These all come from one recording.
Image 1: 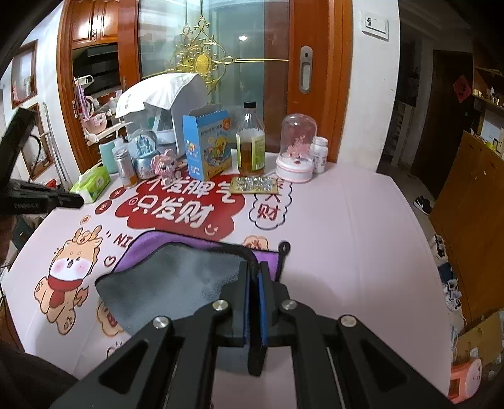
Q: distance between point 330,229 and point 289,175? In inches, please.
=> 7.4 in
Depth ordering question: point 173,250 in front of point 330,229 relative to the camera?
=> yes
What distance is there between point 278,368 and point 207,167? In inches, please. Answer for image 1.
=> 18.1 in
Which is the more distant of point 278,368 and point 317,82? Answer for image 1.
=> point 317,82
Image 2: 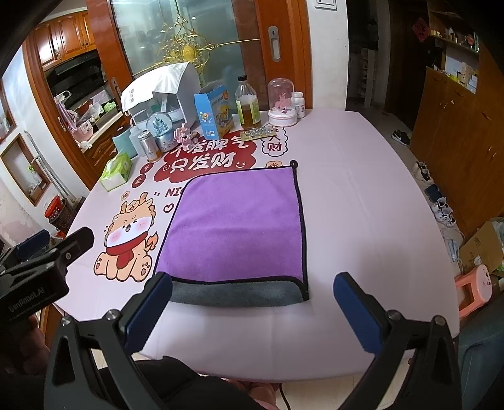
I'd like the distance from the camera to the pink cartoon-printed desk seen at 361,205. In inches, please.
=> 14.9 in
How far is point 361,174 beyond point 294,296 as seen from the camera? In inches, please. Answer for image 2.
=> 6.5 in
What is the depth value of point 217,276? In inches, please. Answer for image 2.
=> 12.9 in
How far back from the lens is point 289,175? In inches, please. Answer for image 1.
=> 19.1 in
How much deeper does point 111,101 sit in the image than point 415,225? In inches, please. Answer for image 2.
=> 40.9 in
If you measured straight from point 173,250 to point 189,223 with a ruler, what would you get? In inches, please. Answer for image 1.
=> 3.2 in
